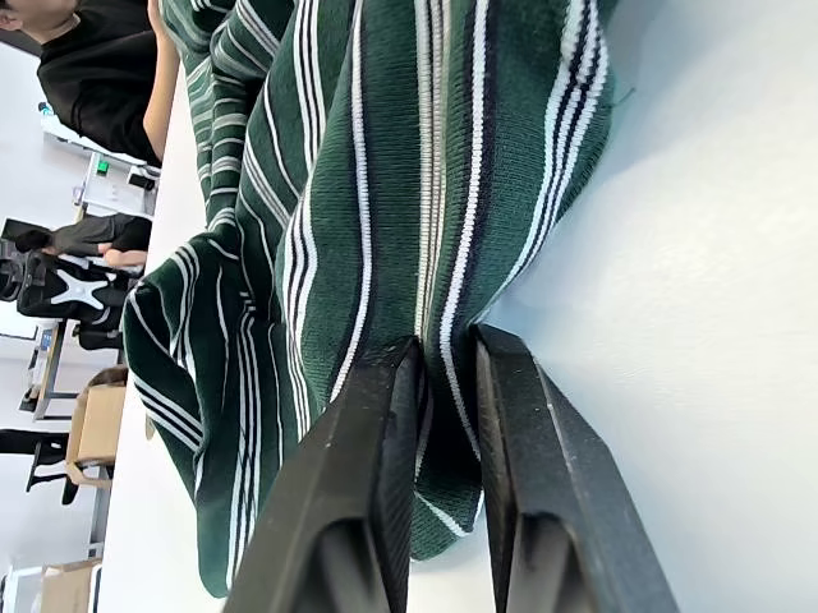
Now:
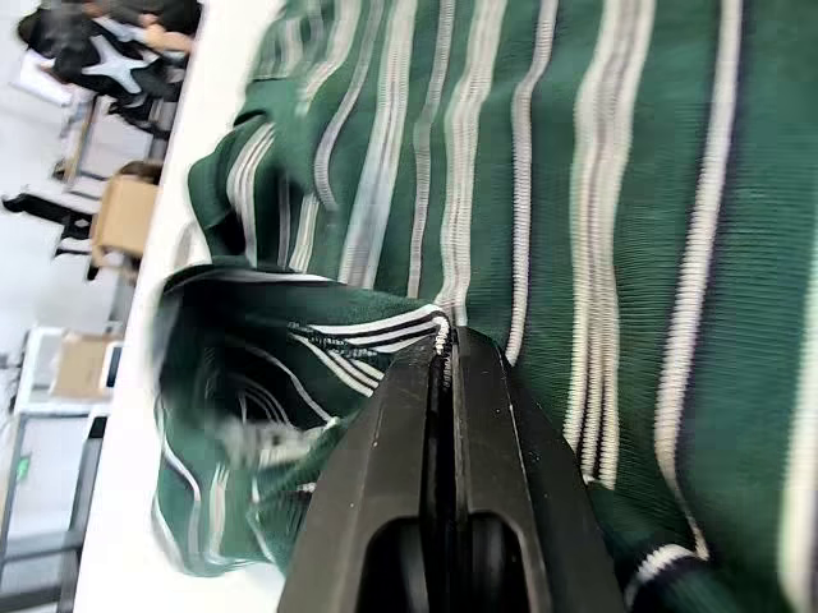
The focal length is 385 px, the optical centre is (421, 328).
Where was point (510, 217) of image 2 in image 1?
moved
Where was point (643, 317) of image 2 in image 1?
moved
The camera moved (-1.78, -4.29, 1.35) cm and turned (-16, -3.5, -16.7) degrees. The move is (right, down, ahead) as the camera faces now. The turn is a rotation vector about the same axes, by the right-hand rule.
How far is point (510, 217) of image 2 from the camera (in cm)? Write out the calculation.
In image 1: it moved, so can't triangulate
Depth by eye ≈ 10.4 cm
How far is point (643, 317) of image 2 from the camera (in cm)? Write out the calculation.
In image 1: it moved, so can't triangulate
Depth by eye ≈ 7.8 cm
